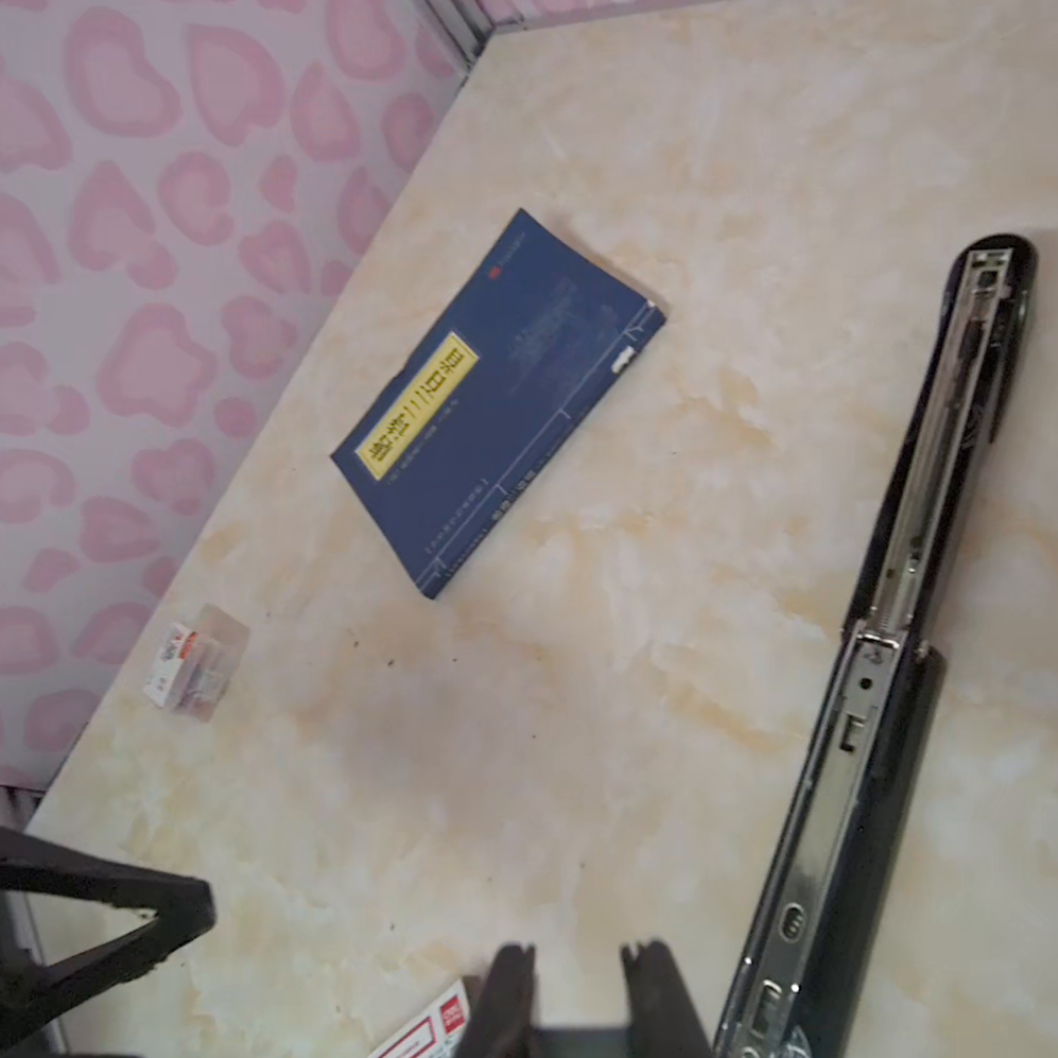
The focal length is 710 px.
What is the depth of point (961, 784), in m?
0.225
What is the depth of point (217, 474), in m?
0.637
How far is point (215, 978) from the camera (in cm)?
37.5
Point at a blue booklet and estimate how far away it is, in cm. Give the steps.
Position in the image: (544, 325)
Edge pixels: (377, 523), (594, 263)
Size in pixels = sqrt((594 - 377)^2 + (523 - 263)^2) = 339 px
Real size: about 18.3 cm
Depth = focal length * real size / size in pixels = 710 * 18.3 / 339 = 38.3 cm
